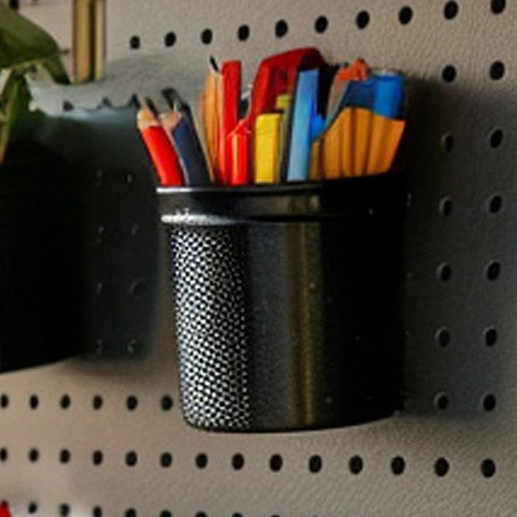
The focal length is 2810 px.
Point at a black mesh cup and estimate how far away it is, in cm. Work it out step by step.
Position in the image: (287, 302)
Opposite edges: (276, 429), (297, 185)
Apparent size = √((297 - 276)² + (429 - 185)²) = 245 px
Actual size ≈ 10.1 cm
Depth = focal length · actual size / apparent size = 2810 · 10.1 / 245 = 115.8 cm
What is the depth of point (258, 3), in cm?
127.0
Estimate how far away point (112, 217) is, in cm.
132.3
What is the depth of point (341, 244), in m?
1.156
